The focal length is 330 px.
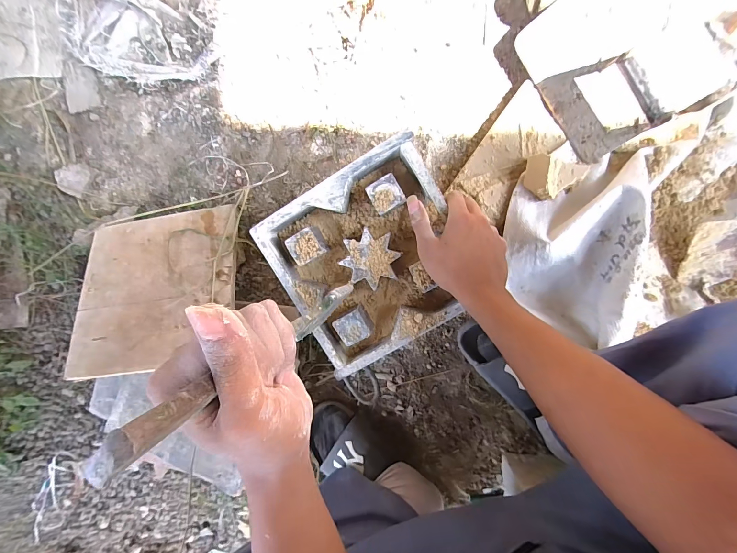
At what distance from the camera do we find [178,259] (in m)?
0.518

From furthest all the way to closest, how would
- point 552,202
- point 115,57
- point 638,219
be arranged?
point 115,57, point 552,202, point 638,219

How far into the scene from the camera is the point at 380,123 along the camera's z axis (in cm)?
51.8

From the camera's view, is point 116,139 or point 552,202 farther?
point 116,139

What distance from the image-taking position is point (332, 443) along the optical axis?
561 mm

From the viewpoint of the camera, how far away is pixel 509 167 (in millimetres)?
485

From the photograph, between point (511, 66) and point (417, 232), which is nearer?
point (417, 232)

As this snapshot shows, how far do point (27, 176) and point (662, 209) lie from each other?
1.029m

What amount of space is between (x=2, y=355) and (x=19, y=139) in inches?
15.02

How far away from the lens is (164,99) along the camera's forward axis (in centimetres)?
54.5

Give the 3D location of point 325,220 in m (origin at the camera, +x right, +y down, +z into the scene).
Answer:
(-0.059, -0.076, 0.454)

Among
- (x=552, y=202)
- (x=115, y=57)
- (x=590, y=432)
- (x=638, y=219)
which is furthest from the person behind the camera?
(x=115, y=57)

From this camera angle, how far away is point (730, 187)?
19.01 inches

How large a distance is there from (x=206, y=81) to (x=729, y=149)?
2.588 ft

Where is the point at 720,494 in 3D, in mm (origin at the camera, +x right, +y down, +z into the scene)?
(208, 129, 196)

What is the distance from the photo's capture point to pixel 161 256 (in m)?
0.524

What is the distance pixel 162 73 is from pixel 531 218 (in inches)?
24.32

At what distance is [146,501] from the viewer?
61.7 cm

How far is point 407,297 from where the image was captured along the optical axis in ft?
1.455

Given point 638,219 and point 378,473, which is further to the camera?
point 378,473

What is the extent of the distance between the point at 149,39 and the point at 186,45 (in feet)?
0.224

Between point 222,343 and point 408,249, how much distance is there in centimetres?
32.4

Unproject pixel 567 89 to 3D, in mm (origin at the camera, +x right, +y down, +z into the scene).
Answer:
(276, -260, 460)
